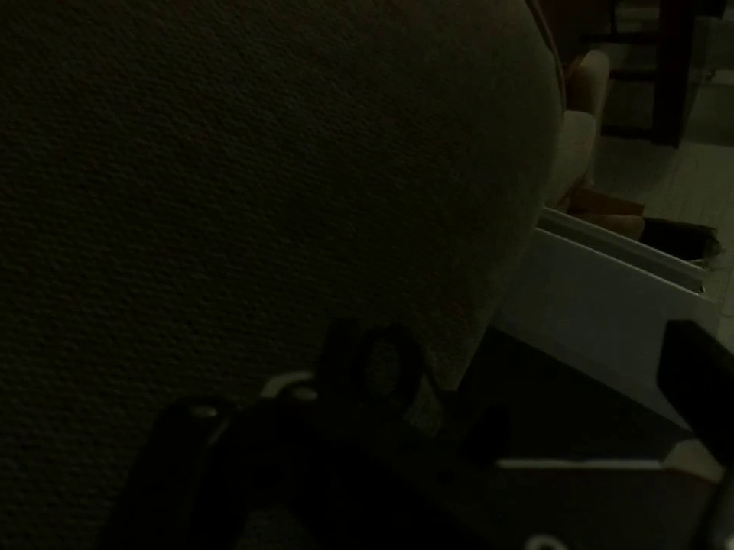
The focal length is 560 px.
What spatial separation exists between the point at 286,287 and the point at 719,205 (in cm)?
216.0

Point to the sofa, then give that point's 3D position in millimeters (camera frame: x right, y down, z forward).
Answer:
(215, 192), at (-51, -28, 196)

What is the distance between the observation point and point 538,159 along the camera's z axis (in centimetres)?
31.8

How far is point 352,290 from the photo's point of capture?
219mm

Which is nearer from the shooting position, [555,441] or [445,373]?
[445,373]

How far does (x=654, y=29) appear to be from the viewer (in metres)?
2.319

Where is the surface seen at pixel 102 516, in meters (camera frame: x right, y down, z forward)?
(-0.074, 0.068, 0.163)

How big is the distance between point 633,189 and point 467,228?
207.6 centimetres

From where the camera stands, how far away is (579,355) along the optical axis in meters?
0.426

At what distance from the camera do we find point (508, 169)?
28.6 cm

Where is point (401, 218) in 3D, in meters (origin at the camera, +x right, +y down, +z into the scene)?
(0.015, -0.024, 0.235)

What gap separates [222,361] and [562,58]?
7.806 ft

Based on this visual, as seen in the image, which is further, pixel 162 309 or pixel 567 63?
pixel 567 63

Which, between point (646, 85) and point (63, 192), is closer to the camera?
point (63, 192)

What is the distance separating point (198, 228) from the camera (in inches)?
7.52

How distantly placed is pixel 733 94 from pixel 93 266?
8.843 feet

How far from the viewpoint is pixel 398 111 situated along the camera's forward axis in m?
0.237

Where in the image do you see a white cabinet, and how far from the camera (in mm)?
[598,305], 426 mm

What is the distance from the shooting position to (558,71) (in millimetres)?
344
